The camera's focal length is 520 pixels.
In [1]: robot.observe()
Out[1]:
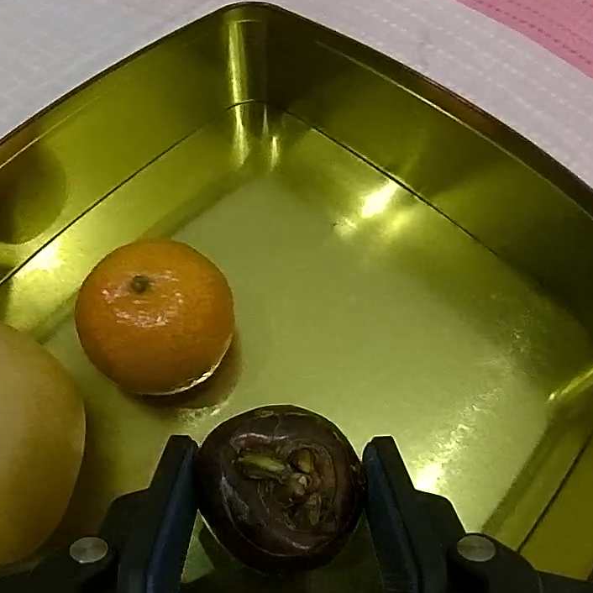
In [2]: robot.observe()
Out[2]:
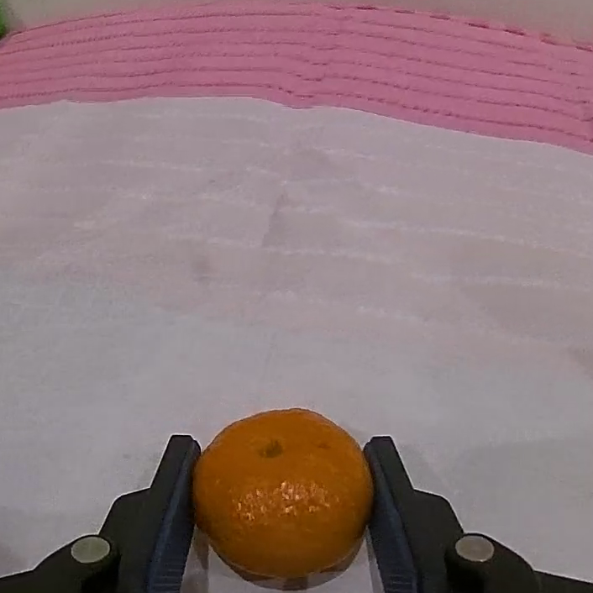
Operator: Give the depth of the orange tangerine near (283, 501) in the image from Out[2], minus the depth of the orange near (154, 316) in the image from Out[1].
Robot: -3.2 cm
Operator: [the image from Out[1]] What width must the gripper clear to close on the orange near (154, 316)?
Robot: 4.1 cm
